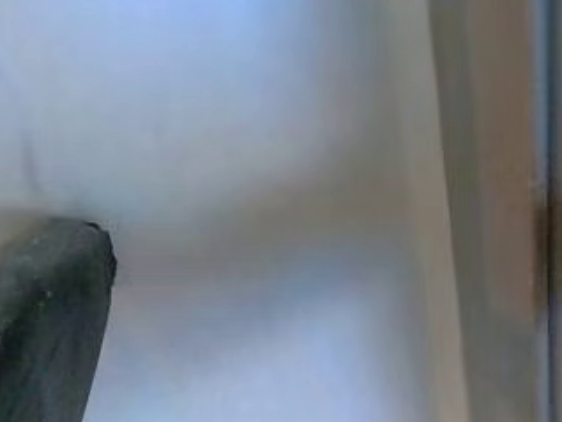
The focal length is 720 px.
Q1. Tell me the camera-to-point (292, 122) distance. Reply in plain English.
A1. I'd say 9.1 centimeters.

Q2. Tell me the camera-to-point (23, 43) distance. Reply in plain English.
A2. I'd say 9.1 centimeters.

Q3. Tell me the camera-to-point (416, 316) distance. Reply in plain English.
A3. I'd say 10.9 centimeters.

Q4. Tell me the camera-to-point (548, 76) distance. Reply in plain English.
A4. I'd say 7.6 centimeters.

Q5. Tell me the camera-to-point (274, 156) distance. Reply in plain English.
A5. I'd say 9.5 centimeters.

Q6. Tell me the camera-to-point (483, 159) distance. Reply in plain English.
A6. I'd say 8.6 centimeters.

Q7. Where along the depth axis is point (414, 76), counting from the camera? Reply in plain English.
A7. 8.5 centimeters from the camera.

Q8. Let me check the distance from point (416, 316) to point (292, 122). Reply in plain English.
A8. The distance is about 3.8 centimeters.

